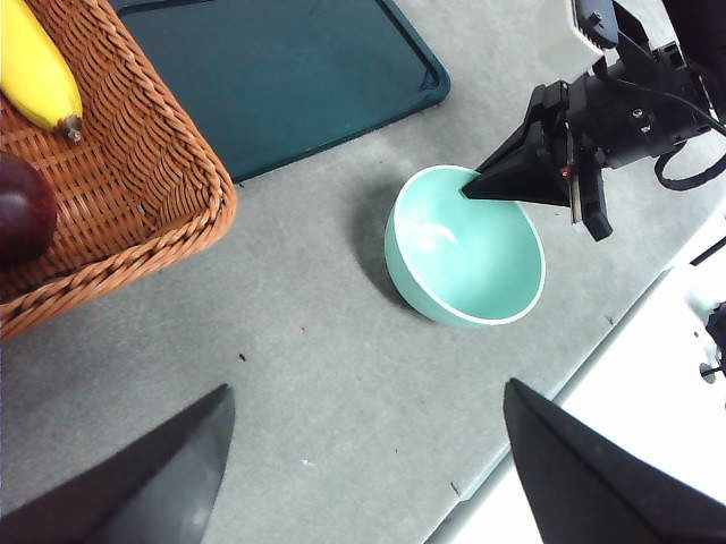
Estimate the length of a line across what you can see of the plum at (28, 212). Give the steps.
Real size ≈ 4.7 cm
Edges: (28, 163), (28, 261)
Size in pixels = 261 - 163 = 98 px
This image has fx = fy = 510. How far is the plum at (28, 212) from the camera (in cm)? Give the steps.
Distance from the camera = focal length · real size / size in pixels = 510 · 4.7 / 98 = 24.5 cm
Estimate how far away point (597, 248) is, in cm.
49.0
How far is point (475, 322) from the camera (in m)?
0.330
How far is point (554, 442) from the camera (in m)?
0.094
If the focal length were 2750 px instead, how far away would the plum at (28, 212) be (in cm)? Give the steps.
Distance from the camera = focal length · real size / size in pixels = 2750 · 4.7 / 98 = 131.9 cm
